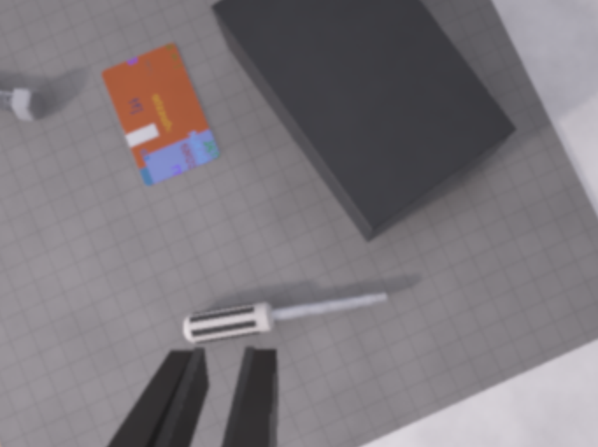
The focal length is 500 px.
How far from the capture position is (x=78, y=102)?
363mm

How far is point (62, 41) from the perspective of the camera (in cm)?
37.2

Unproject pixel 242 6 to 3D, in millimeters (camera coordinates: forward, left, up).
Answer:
(314, 32, 123)

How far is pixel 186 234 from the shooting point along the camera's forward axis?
0.338 metres

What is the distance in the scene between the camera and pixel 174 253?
337 mm

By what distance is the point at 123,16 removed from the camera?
1.220 feet

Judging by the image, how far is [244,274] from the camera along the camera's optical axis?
0.330 metres

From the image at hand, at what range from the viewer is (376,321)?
1.036 feet

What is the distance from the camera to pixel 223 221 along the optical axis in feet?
1.108
